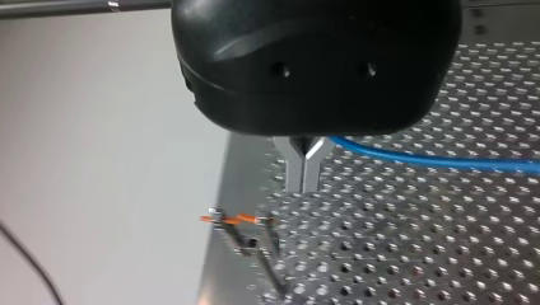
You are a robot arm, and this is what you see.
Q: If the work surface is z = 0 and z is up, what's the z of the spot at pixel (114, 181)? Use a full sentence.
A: Measured up from the work surface, the spot at pixel (114, 181) is at 0.0 cm.
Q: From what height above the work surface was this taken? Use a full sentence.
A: The lens's height over the work surface is 34.8 cm.
